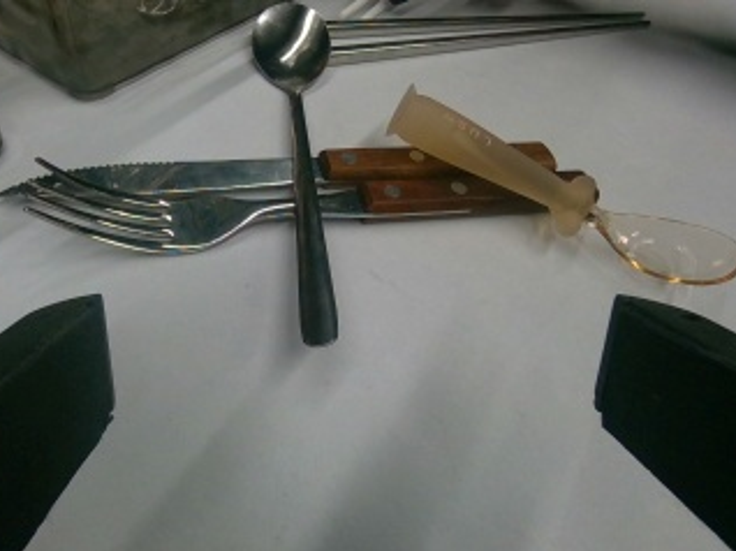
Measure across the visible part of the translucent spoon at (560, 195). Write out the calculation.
Physical size ≈ 12.6 cm
Edge pixels: (395, 118), (734, 277)
Size in the image = √((734 − 395)² + (277 − 118)²) = 374 px
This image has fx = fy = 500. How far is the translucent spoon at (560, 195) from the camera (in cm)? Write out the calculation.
Depth = focal length × physical size ÷ size in the image = 500 × 12.6 ÷ 374 = 16.8 cm
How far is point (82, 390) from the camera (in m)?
0.076
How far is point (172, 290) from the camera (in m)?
0.153
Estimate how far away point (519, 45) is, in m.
0.282
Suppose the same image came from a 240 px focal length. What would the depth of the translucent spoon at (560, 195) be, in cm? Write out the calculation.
Depth = focal length × physical size ÷ size in the image = 240 × 12.6 ÷ 374 = 8.1 cm
